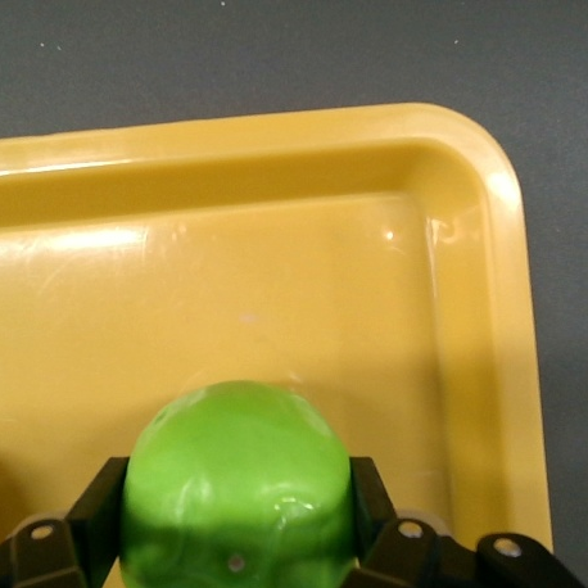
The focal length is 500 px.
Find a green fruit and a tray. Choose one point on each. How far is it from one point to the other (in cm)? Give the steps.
Green fruit: at (238, 503), depth ≈ 13.0 cm
Tray: at (49, 285), depth ≈ 19.4 cm
Gap across the image ≈ 9.8 cm
Depth gap = 19.4 - 13.0 = 6.4 cm
Distance = √(gap across the image² + depth gap²) = √(9.8² + 6.4²) = 11.7 cm
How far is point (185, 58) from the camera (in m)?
0.197
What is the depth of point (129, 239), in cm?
19.5
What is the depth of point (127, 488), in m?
0.139
